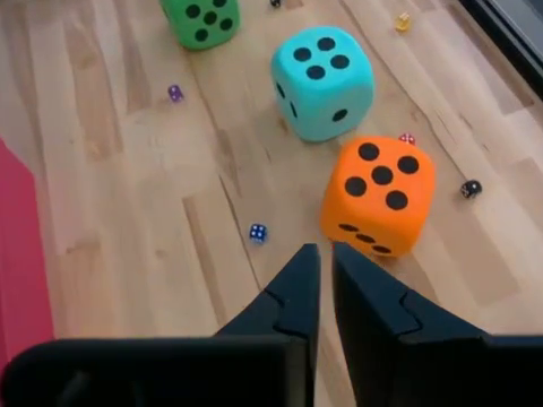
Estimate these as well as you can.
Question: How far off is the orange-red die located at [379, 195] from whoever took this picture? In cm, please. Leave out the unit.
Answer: 27.6

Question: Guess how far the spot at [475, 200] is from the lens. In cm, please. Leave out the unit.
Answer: 34.9

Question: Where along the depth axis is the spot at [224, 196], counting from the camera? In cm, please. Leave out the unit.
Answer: 38.0

